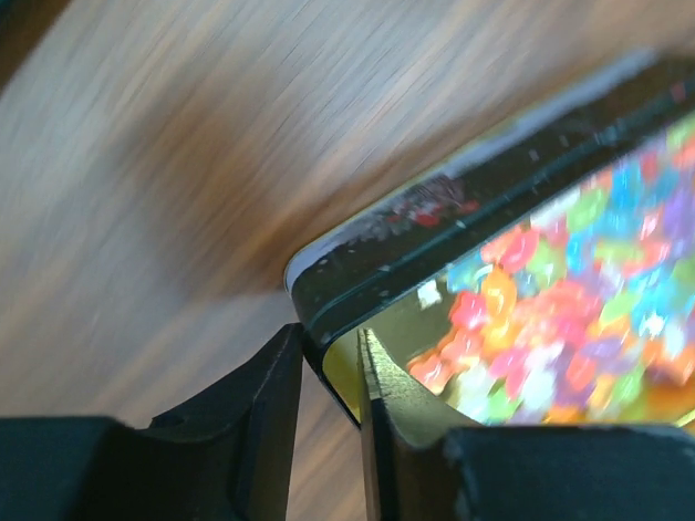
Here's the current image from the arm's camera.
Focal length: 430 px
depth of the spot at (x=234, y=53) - 13.1 cm
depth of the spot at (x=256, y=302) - 16.8 cm
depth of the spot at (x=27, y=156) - 12.8 cm
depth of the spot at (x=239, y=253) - 15.8 cm
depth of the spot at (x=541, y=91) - 16.3 cm
